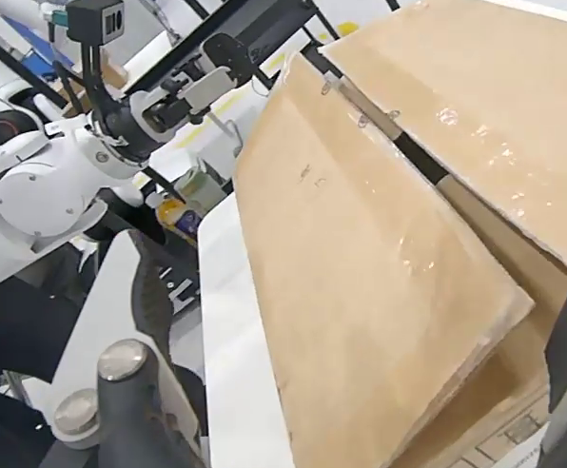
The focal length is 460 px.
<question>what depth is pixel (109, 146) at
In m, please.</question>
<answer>0.468 m</answer>
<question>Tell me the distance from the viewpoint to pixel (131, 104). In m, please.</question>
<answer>0.458 m</answer>
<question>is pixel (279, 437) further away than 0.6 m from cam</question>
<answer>No</answer>
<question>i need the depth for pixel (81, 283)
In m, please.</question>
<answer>1.250 m</answer>
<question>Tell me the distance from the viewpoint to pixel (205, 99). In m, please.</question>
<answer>0.459 m</answer>
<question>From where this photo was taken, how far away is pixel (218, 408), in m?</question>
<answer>0.490 m</answer>
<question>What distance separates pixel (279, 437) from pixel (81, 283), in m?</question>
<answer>0.956 m</answer>
